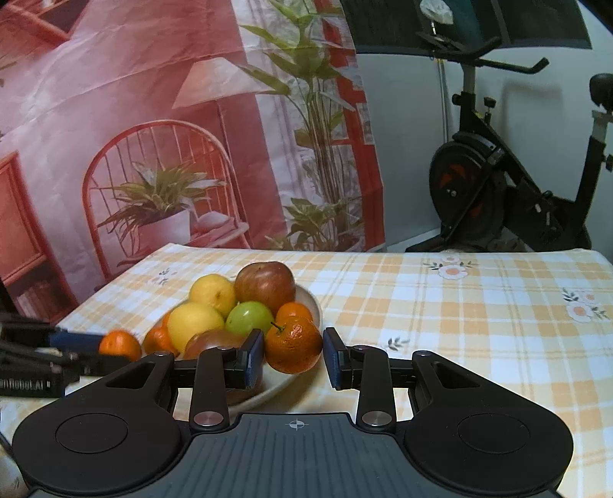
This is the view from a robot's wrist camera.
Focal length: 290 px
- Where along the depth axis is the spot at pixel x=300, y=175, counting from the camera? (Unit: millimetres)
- 820 mm.
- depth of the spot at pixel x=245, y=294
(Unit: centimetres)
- 28.5 cm.
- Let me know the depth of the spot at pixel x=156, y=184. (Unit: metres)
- 0.641 m.
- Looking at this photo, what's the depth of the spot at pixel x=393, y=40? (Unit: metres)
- 1.134 m.
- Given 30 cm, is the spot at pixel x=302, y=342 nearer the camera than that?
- Yep.
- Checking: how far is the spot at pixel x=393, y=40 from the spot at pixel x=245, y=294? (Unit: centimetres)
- 165.5 cm.
